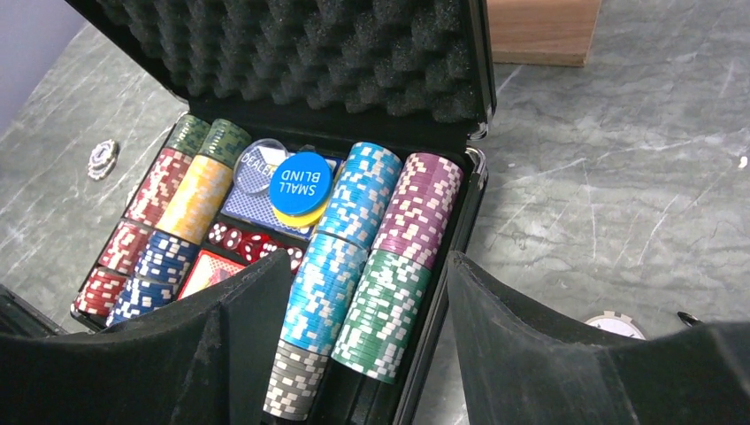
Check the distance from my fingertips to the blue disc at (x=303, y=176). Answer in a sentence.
The gap between the jaw tips and the blue disc at (x=303, y=176) is about 14.5 cm.
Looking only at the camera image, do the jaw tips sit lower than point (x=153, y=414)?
No.
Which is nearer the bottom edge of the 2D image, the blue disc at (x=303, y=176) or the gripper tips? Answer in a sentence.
The gripper tips are closer to the bottom edge than the blue disc at (x=303, y=176).
